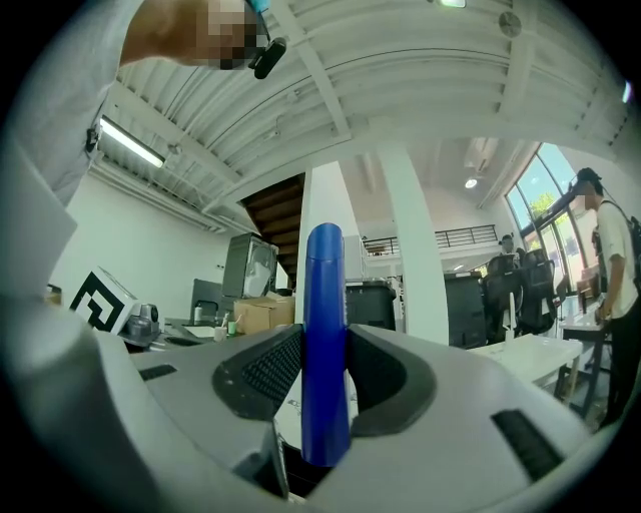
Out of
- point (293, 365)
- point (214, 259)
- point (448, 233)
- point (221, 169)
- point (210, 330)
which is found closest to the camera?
point (293, 365)

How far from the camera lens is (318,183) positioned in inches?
71.57

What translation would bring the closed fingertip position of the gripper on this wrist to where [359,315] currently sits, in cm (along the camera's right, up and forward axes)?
(26.2, -43.2, 98.2)

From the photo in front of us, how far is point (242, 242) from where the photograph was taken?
1859mm

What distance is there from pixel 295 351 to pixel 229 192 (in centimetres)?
258.8

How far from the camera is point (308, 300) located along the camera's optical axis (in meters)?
0.104

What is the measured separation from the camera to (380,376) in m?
0.066

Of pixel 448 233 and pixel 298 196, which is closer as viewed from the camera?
pixel 298 196

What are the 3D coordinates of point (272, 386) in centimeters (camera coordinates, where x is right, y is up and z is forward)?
(-3.0, -7.6, 6.6)

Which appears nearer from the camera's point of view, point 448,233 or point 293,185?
point 293,185

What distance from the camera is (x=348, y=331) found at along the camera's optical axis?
0.100 m

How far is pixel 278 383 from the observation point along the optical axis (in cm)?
7.1

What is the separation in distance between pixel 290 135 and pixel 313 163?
437 mm

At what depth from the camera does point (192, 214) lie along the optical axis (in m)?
2.303

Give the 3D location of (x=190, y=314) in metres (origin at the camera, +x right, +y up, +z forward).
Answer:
(-2.535, -1.177, 2.164)

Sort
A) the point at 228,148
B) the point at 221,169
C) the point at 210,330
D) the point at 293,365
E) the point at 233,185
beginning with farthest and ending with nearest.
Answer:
the point at 233,185 > the point at 221,169 > the point at 228,148 > the point at 210,330 > the point at 293,365

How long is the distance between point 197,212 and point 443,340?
3769 millimetres

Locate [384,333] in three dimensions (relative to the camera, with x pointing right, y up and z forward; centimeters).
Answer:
(3.8, -5.3, 8.7)

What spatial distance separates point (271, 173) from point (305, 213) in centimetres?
81.1

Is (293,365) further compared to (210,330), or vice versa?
(210,330)

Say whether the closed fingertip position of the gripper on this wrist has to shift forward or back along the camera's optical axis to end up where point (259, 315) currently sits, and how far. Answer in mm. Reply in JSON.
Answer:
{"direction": "forward", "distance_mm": 957}

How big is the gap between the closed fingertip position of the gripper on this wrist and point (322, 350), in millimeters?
20

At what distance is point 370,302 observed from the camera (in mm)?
1100

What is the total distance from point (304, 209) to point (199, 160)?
156.0cm

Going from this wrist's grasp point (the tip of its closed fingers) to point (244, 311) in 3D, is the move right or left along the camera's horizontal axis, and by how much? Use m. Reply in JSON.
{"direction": "left", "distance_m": 0.680}

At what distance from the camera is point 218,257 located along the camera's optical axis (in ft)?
9.993

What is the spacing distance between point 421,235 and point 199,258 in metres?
3.667
